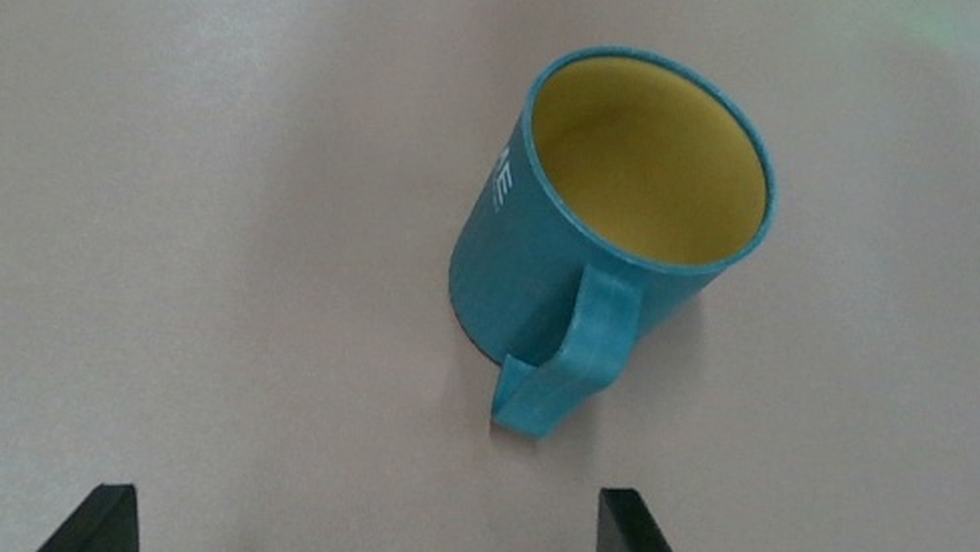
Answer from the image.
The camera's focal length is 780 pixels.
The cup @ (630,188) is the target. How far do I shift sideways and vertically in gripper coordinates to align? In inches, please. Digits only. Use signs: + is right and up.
[3.5, 2.3]

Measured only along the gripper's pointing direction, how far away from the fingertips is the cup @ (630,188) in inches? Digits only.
5.2

